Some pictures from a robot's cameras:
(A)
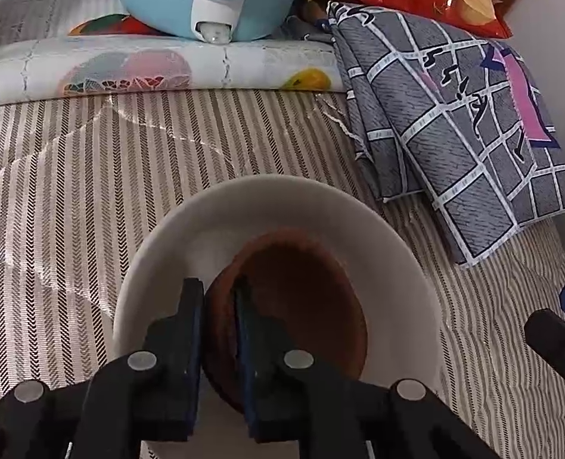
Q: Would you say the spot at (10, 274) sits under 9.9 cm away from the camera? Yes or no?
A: No.
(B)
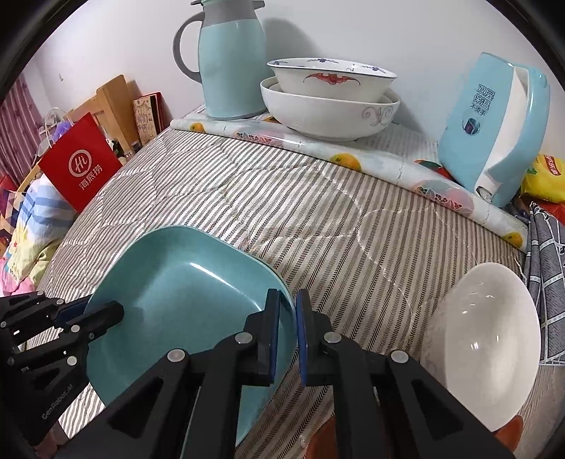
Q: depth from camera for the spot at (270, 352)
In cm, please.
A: 7.2
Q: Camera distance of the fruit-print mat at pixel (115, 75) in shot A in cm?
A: 18.1
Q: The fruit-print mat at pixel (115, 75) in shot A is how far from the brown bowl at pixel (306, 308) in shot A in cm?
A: 16.3
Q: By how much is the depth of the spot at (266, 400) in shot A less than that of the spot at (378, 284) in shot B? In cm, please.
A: 9.3
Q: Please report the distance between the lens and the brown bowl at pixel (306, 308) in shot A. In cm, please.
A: 13.9
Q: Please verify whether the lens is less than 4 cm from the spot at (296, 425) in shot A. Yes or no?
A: No.
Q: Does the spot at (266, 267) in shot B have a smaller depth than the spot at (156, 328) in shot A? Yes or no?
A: No.
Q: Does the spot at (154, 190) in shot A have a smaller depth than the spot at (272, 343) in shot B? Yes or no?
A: No.
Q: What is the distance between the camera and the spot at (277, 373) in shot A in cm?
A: 8.0
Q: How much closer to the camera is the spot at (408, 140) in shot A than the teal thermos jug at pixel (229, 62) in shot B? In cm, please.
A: 3.7
